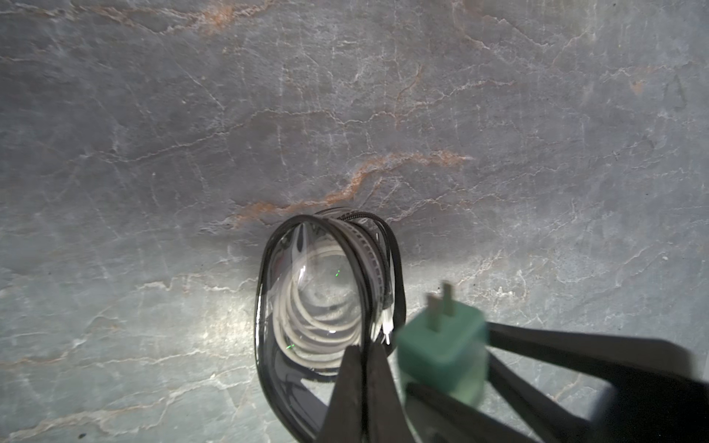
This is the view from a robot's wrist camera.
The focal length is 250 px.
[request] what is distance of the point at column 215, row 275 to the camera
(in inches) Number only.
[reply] 5.8
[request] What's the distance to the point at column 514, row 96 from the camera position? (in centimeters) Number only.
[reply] 20.4
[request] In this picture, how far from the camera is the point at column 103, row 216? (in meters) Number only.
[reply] 0.127
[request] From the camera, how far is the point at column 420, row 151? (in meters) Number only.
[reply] 0.181
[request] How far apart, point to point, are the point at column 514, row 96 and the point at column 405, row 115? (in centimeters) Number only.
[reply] 10.3
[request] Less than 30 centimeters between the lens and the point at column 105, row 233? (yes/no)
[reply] Yes.
